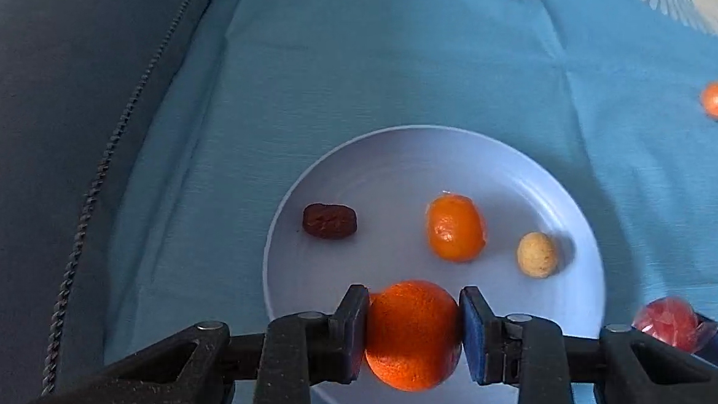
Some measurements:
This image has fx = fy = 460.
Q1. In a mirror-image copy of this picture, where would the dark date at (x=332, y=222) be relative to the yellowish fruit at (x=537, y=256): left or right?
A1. right

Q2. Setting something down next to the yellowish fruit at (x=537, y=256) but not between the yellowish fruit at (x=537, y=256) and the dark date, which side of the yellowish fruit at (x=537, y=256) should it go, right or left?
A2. right

